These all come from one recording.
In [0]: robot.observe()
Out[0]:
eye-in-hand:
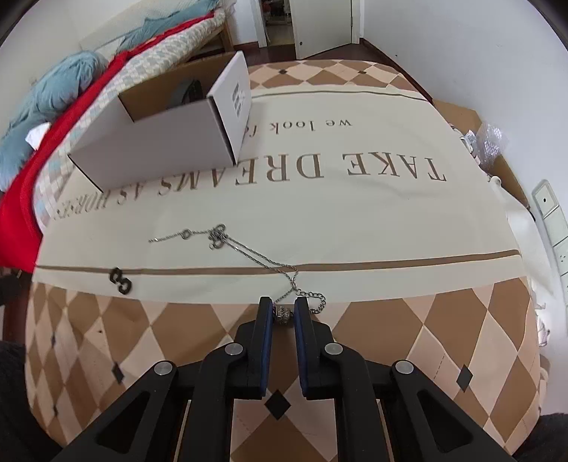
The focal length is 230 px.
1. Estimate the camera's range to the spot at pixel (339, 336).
approximately 12.0 centimetres
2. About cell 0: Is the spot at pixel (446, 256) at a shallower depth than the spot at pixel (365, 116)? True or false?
true
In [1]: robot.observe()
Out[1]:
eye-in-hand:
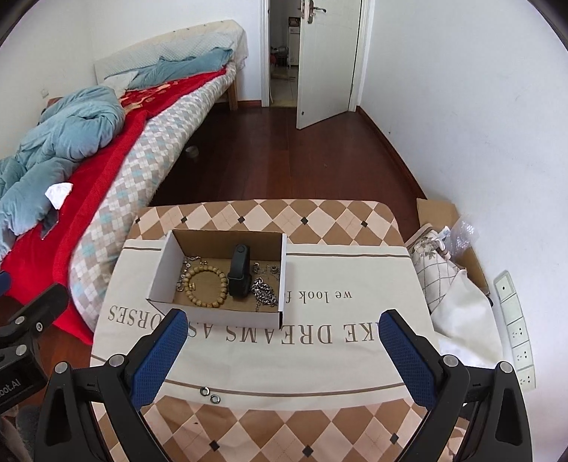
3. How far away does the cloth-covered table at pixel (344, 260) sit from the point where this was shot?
approximately 38.6 centimetres
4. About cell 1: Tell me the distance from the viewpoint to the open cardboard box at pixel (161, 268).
approximately 29.5 centimetres
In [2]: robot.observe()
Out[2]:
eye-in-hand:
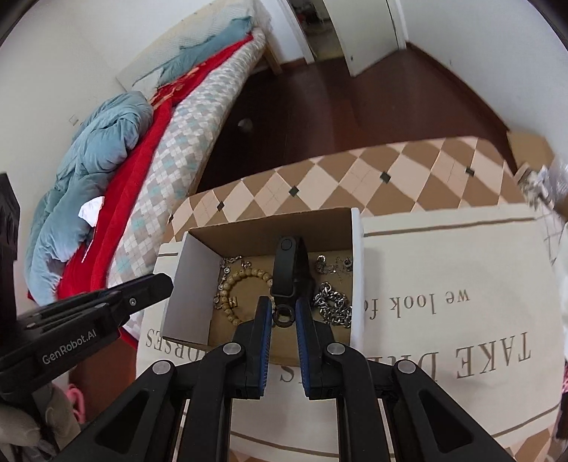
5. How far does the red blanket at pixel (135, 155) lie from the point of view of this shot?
approximately 56.4 centimetres
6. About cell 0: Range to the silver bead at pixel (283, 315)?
approximately 12.8 centimetres
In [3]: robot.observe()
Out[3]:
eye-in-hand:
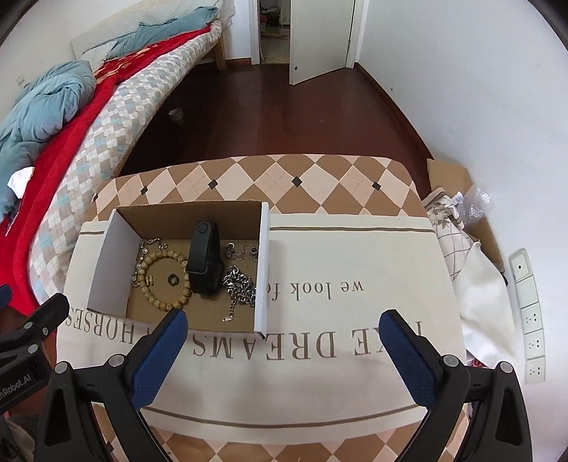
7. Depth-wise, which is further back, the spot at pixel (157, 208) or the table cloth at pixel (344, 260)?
the table cloth at pixel (344, 260)
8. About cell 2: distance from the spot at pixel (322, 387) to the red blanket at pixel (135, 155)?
approximately 73.8 centimetres
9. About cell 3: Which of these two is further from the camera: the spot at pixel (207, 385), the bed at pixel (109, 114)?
the bed at pixel (109, 114)
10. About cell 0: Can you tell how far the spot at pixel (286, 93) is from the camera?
approximately 25.4 centimetres
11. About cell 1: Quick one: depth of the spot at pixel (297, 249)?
approximately 40.0 centimetres
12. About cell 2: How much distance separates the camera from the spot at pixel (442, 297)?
approximately 17.3 centimetres
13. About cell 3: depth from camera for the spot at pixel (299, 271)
approximately 25.7 centimetres
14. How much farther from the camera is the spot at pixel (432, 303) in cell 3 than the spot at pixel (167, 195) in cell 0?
4.6 centimetres
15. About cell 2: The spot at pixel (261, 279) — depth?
approximately 25.6 centimetres
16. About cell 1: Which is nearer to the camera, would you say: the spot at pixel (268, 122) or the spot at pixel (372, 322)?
the spot at pixel (372, 322)
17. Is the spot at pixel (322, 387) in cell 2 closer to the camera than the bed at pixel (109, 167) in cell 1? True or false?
true
